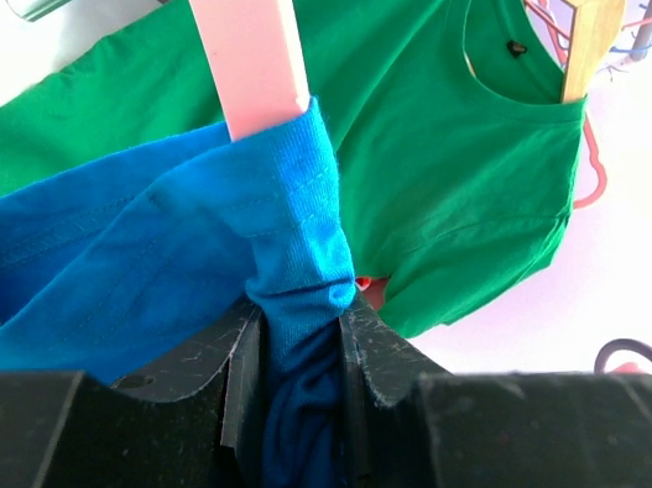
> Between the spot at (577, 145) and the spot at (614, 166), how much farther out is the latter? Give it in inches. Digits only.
10.5
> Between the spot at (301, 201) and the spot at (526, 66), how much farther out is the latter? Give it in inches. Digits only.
14.0
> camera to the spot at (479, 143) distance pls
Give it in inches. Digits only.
19.0
